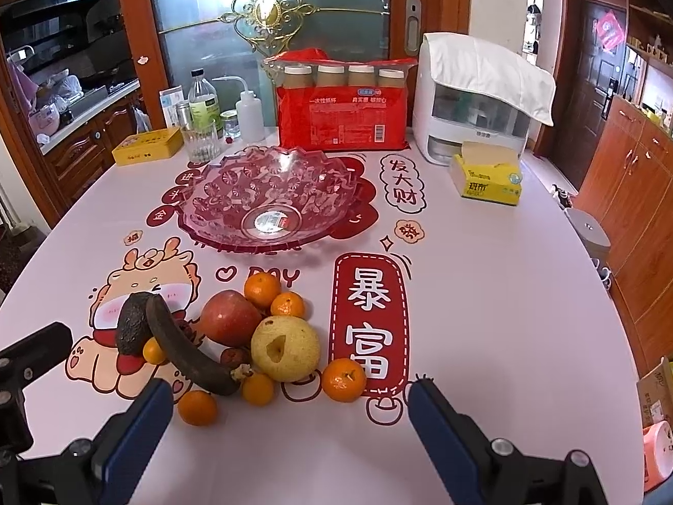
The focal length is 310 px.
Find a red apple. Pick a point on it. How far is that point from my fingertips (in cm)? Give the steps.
Where the fingertips would meet: pixel (293, 379), depth: about 12.9 cm
Red apple: pixel (231, 321), depth: about 31.7 cm
Ahead = object depth - fingertip depth = 31.7 - 12.9 = 18.8 cm
Right of the fingertips: about -6.2 cm
Down from the fingertips: about -0.8 cm
Distance = sqrt(ahead^2 + right^2 + down^2) = sqrt(18.8^2 + (-6.2)^2 + (-0.8)^2) = 19.8 cm
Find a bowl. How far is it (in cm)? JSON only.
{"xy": [268, 200], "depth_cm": 53.2}
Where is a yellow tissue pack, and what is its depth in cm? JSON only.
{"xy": [484, 172], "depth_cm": 48.4}
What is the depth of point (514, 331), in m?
0.339
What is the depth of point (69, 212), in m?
0.599
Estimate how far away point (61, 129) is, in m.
1.117
